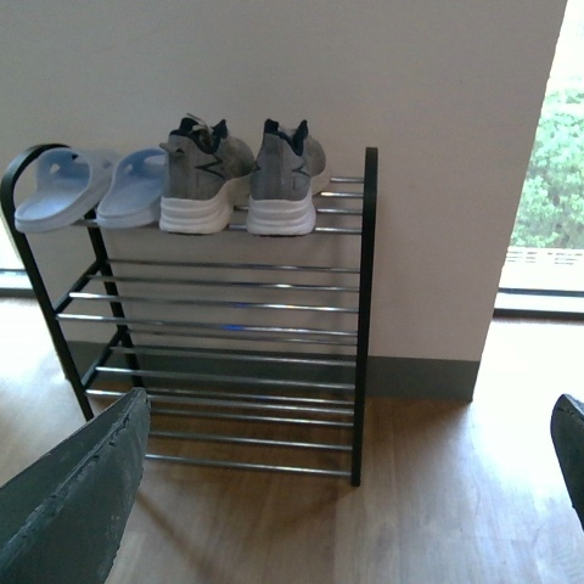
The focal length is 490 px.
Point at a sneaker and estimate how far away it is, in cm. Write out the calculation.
Location: (209, 163)
Edges: (206, 233), (207, 126)
Apparent span = √((207 − 206)² + (233 − 126)²) = 107 px
True span ≈ 12.8 cm
Depth = focal length × true span ÷ apparent span = 490 × 12.8 ÷ 107 = 58.6 cm
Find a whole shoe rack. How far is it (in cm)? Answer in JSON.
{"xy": [285, 428], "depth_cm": 96.0}
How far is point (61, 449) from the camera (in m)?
0.08
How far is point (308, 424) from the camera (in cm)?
95.4
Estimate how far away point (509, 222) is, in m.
0.72
